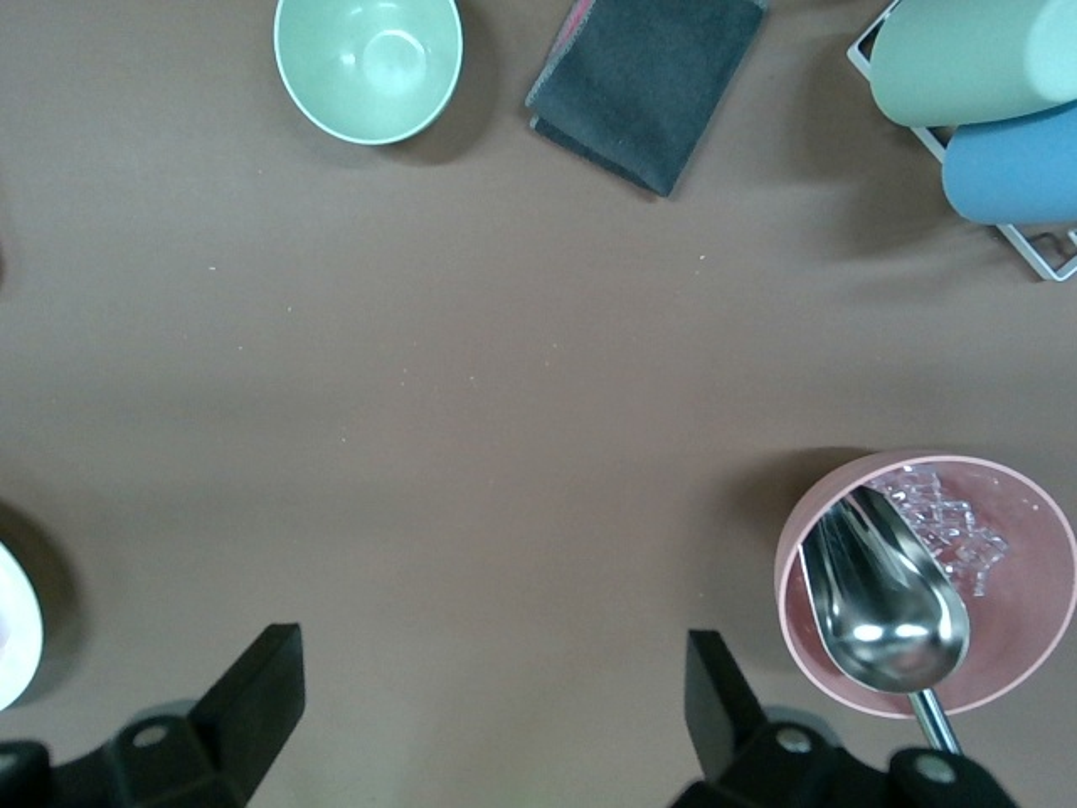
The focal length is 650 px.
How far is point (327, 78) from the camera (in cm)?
43.8
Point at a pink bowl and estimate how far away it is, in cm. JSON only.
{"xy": [1029, 665], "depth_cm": 45.3}
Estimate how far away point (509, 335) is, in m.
0.499
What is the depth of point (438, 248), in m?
0.485
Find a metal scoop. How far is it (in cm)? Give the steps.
Position in the image: (886, 600)
Opposite edges: (843, 672), (953, 585)
Size in pixels = sqrt((953 - 843)**2 + (672 - 585)**2) = 140 px
True size ~ 9.7 cm
Depth = focal length * true size / size in pixels = 650 * 9.7 / 140 = 45.0 cm
